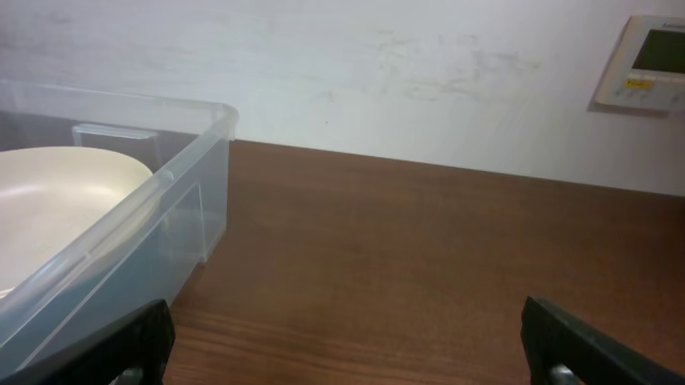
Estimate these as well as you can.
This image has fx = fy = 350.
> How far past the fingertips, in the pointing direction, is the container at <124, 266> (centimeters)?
10 centimeters
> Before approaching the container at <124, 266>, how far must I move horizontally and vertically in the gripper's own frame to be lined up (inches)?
left by 5 inches / down by 2 inches
